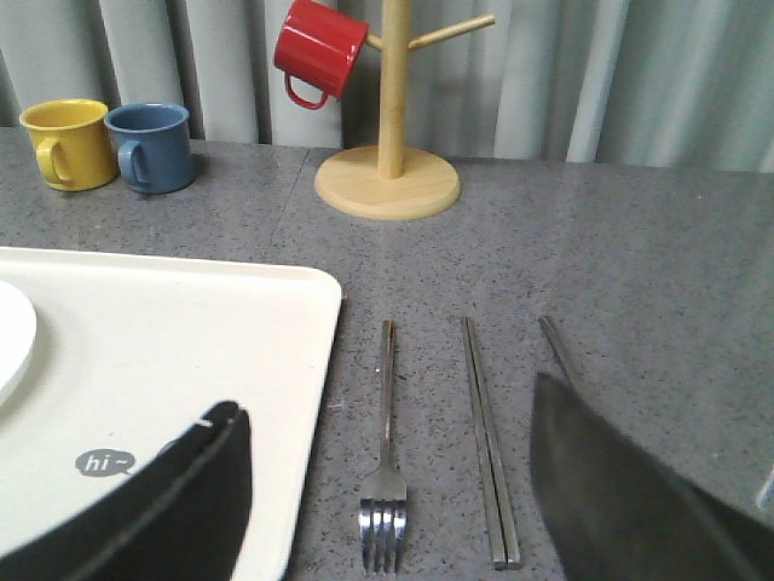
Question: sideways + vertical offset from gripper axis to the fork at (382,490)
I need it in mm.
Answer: Left by 5 mm, down by 151 mm

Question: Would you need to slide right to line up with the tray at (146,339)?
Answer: No

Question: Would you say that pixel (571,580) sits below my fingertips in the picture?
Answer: Yes

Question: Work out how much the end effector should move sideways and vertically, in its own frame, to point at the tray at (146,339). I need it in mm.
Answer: Left by 167 mm, down by 113 mm

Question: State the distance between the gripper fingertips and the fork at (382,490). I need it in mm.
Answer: Approximately 224 mm

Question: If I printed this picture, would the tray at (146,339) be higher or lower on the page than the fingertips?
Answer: Higher

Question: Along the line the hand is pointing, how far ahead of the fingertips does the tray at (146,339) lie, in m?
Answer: Approximately 0.270 m

